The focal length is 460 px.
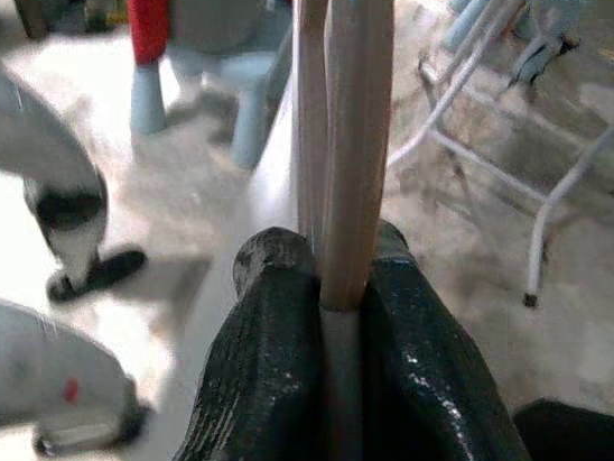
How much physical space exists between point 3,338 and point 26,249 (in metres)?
0.62

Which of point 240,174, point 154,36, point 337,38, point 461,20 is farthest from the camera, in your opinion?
point 461,20

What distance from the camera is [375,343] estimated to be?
0.06 meters

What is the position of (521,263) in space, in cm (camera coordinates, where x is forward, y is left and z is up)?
(108.2, -49.8, -7.5)

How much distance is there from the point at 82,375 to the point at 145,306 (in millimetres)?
447

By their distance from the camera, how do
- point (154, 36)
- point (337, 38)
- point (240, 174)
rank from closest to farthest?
point (337, 38), point (154, 36), point (240, 174)

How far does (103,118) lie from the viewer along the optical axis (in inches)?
41.31

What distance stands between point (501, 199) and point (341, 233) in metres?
1.21

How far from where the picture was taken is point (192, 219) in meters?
0.98

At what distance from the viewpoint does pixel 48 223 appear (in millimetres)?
571

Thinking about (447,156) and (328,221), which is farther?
(447,156)

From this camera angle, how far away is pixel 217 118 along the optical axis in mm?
1115

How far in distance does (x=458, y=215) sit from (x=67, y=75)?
1.01 m

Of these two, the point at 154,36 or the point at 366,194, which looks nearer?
the point at 366,194

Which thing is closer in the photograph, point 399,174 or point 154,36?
point 154,36

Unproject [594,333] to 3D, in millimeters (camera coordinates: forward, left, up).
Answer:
(1034, -630, -225)

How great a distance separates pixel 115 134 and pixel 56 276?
1.217ft

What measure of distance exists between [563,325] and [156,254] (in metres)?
0.89

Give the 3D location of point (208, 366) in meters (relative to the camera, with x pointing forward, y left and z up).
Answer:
(0.061, 0.013, -0.018)

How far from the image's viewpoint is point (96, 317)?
84.9 cm

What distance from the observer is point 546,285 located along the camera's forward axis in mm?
1068

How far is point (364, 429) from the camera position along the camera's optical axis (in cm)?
6.6

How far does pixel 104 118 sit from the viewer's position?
1.05 metres
